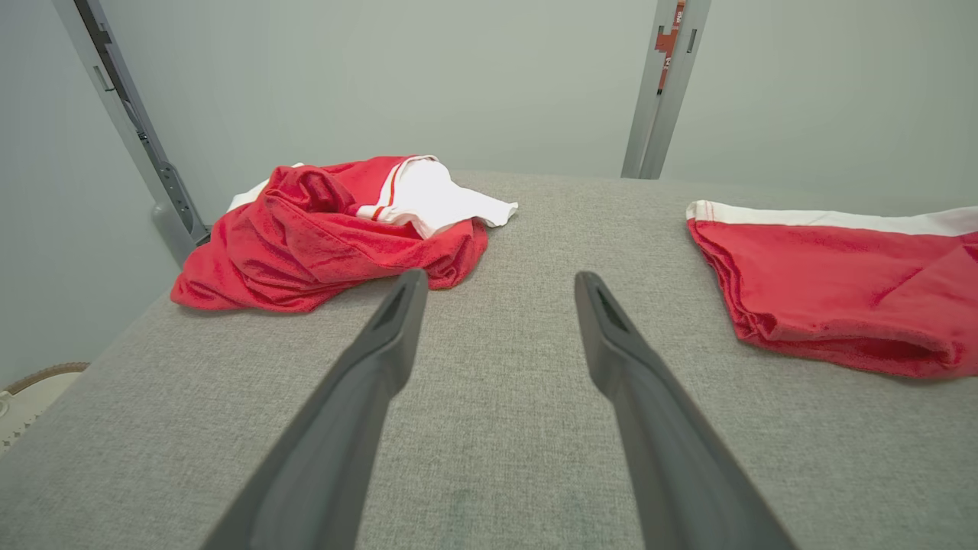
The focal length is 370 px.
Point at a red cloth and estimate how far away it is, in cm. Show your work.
Position in the image: (293, 249)
Edges: (319, 167), (331, 297)
Span in pixels = sqrt((331 - 319)^2 + (297 - 167)^2) = 131 px
Real span ≈ 8.3 cm
Depth = focal length * real span / span in pixels = 370 * 8.3 / 131 = 23.4 cm
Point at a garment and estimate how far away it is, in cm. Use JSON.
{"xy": [850, 287], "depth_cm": 23.4}
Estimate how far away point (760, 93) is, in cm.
61.9
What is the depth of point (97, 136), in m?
0.501
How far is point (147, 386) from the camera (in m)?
0.206
